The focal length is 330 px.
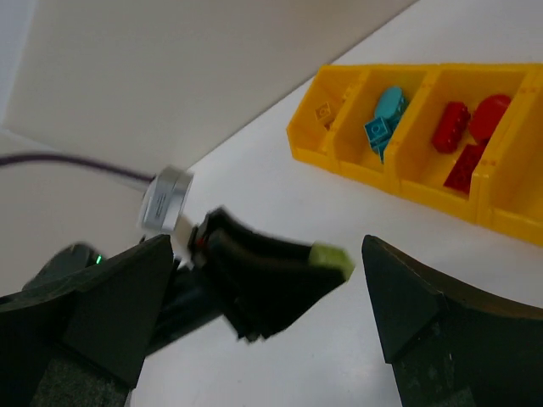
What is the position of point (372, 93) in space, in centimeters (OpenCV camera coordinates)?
(15.2, -17.6, 54.2)

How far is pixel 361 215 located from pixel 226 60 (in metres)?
0.463

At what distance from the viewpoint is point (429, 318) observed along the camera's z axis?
3.26 inches

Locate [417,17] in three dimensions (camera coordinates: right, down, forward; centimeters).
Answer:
(25.5, -34.0, 60.9)

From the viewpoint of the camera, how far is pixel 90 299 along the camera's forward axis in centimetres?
8.6

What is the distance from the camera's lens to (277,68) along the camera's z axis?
0.755 meters

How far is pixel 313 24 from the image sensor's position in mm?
666

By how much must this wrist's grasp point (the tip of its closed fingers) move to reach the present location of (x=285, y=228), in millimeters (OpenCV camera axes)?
(18, 33, 489)

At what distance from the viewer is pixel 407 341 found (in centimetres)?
9.7

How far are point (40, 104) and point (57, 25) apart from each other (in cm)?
25.8

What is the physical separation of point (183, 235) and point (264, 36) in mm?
561

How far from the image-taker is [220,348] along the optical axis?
642 millimetres

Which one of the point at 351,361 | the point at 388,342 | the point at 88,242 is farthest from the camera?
the point at 88,242

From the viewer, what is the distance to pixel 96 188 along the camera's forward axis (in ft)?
3.317

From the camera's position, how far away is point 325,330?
49.5 cm

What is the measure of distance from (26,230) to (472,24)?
3.456 ft

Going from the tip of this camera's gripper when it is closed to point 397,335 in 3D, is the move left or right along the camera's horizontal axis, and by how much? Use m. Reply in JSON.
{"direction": "right", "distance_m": 0.043}

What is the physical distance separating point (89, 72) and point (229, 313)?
733 millimetres

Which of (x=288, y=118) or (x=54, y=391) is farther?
(x=288, y=118)

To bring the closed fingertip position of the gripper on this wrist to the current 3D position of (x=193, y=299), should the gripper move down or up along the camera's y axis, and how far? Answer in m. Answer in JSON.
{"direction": "down", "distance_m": 0.060}

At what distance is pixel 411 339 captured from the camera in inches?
3.70

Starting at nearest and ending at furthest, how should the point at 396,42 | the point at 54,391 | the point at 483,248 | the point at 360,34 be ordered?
the point at 54,391, the point at 483,248, the point at 396,42, the point at 360,34

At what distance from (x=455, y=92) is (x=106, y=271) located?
488 mm

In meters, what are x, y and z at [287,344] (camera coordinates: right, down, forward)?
(0.013, 0.231, 0.532)

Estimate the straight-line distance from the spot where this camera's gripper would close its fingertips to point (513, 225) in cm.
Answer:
31.4

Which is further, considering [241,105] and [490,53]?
[241,105]

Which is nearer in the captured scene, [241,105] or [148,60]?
[148,60]
